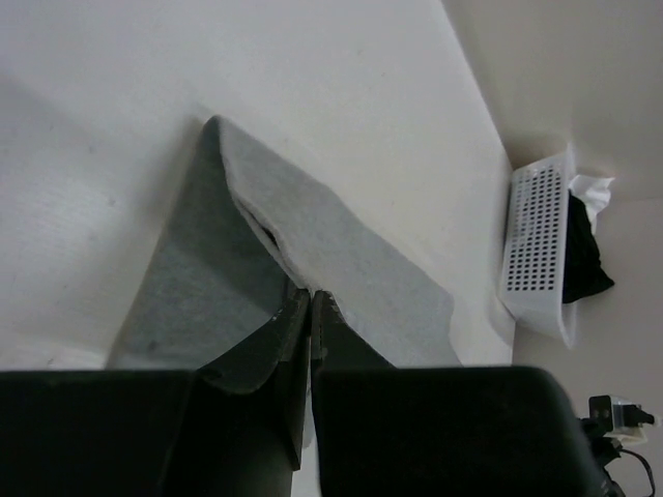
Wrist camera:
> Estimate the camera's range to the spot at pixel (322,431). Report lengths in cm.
3.1 centimeters
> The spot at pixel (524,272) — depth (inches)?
27.4 inches
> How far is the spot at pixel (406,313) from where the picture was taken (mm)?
434 millimeters
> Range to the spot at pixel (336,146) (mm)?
345 millimeters
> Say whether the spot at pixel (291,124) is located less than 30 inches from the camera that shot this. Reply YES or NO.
YES
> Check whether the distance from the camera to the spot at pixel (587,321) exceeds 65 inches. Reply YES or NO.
NO
